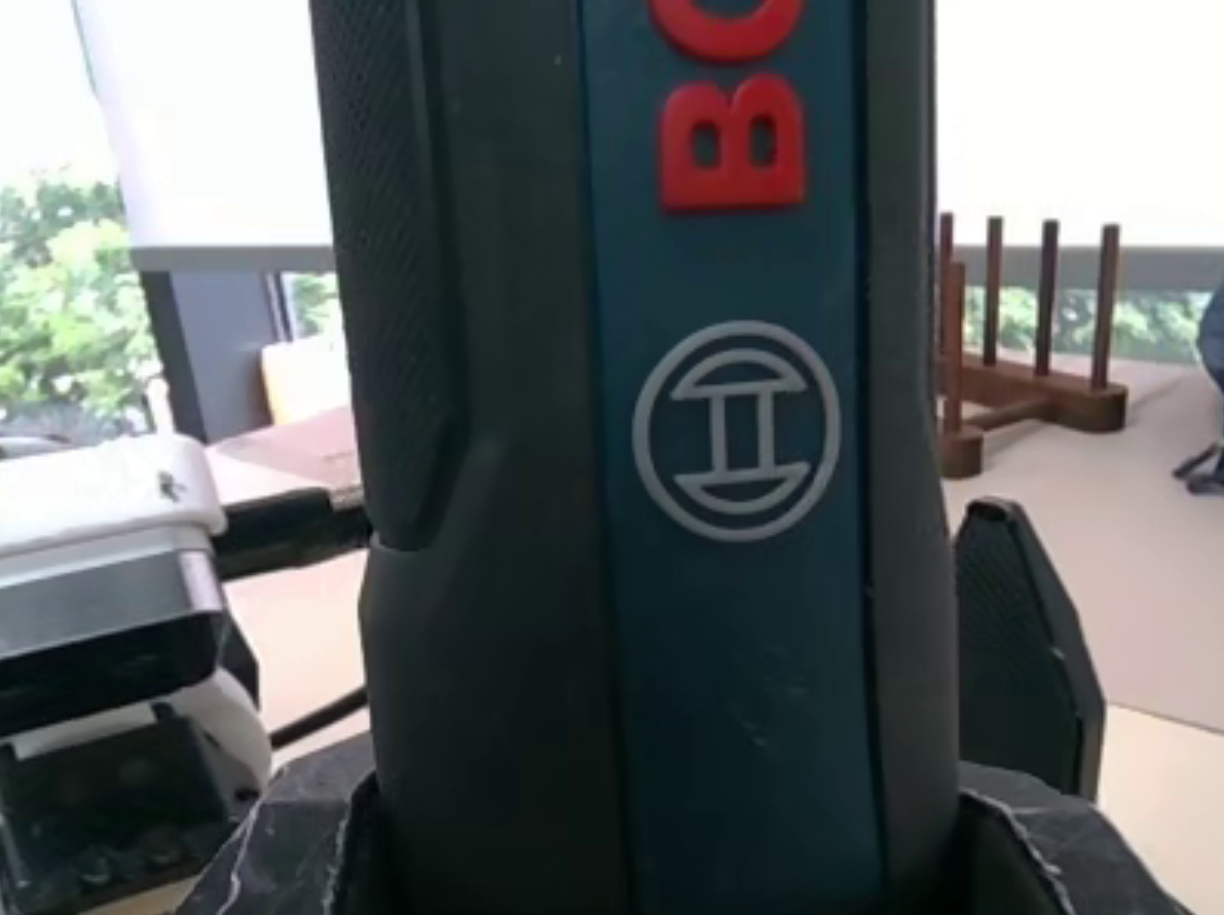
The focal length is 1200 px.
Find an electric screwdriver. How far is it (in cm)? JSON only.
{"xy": [624, 130], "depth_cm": 6.2}
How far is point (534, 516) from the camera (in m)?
0.065
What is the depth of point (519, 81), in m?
0.062
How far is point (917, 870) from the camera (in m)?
0.074
